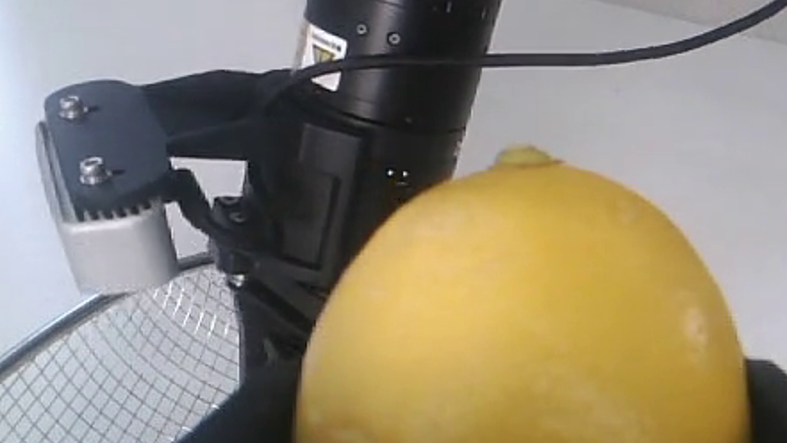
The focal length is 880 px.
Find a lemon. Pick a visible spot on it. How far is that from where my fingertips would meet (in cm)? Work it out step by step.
Where the fingertips would meet: at (519, 421), depth ≈ 12.0 cm
Lemon: at (521, 406), depth ≈ 9.2 cm
Ahead = object depth - fingertip depth = 9.2 - 12.0 = -2.8 cm
Right of the fingertips ≈ 0.0 cm
Down from the fingertips ≈ -0.9 cm
Straight-line distance = sqrt(ahead^2 + right^2 + down^2) = sqrt((-2.8)^2 + 0.0^2 + (-0.9)^2) = 2.9 cm
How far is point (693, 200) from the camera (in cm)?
52.5
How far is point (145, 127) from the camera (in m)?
0.27
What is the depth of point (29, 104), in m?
0.56
